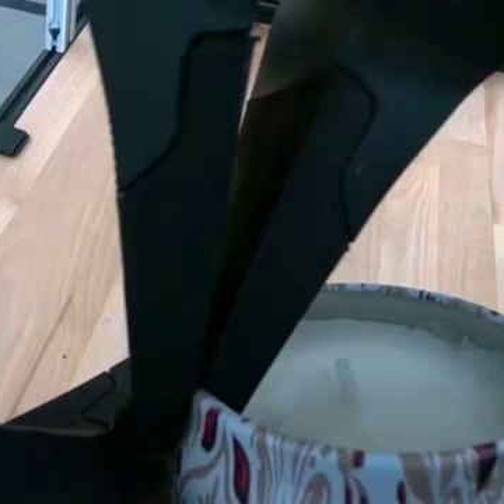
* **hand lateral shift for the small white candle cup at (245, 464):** left 1.6 cm
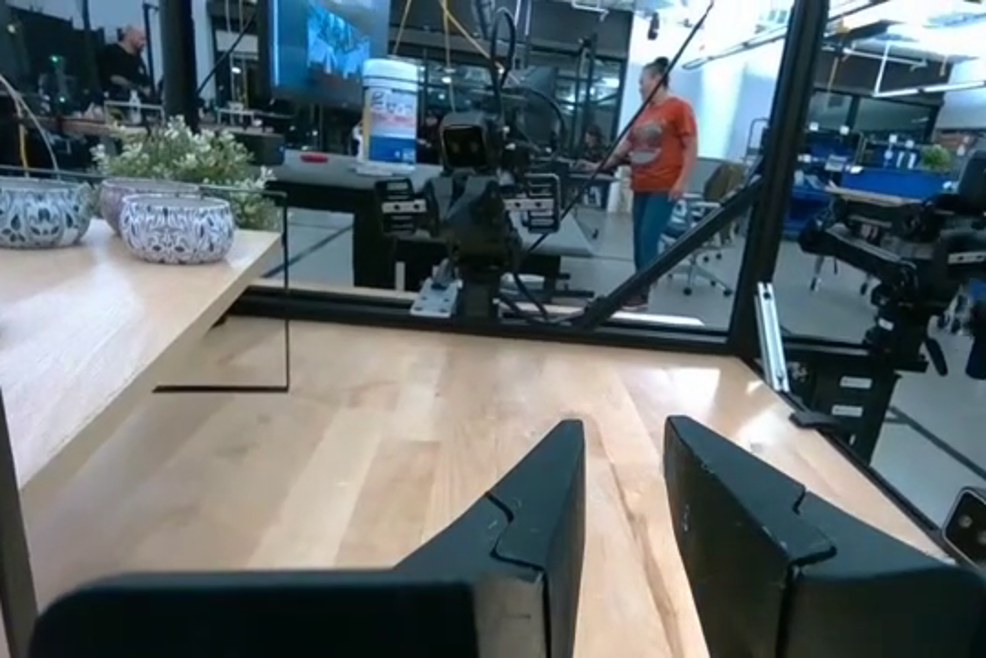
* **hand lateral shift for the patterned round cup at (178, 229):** left 24.6 cm
